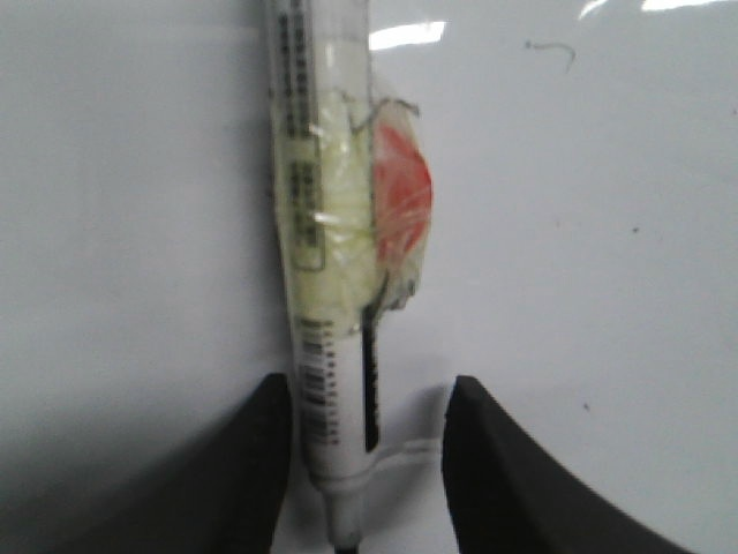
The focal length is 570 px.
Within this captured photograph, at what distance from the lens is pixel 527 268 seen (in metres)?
0.12

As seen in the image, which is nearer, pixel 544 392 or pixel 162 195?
pixel 162 195

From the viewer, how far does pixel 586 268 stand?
0.13m

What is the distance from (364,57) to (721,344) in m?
0.12

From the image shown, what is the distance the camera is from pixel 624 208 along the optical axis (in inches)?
4.91

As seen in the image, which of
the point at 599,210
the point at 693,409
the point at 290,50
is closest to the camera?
the point at 290,50

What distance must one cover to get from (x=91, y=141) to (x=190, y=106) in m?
0.02

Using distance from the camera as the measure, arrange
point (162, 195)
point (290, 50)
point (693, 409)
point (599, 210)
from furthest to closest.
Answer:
point (693, 409) → point (599, 210) → point (162, 195) → point (290, 50)

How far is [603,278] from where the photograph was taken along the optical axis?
130 mm

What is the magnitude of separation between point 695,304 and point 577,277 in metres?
0.04

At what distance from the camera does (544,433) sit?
14.1 cm

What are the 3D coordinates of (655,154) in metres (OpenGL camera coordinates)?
(0.061, 0.021, -0.122)

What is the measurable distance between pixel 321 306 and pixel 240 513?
0.099 feet

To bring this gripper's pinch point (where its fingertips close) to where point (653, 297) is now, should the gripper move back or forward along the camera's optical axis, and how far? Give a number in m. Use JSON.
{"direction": "forward", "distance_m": 0.019}

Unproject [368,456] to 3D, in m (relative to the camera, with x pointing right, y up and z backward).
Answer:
(0.000, -0.036, -0.100)

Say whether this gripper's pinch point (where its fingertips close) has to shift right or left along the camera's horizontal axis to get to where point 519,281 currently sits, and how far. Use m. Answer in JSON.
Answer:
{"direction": "right", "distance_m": 0.033}

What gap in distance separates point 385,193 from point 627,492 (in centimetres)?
12.0

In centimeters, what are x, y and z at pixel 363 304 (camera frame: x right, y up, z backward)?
(-0.1, -0.8, -8.9)

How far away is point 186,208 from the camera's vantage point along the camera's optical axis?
101 mm

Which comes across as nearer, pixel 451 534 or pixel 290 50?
pixel 290 50

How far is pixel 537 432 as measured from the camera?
0.14 meters

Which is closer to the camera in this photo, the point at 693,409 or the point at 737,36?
the point at 737,36

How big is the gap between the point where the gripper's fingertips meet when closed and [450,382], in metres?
0.02

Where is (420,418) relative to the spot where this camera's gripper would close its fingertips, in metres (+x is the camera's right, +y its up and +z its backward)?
(0.012, -0.004, -0.011)

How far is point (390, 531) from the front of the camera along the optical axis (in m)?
0.14

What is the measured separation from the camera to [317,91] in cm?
7.9
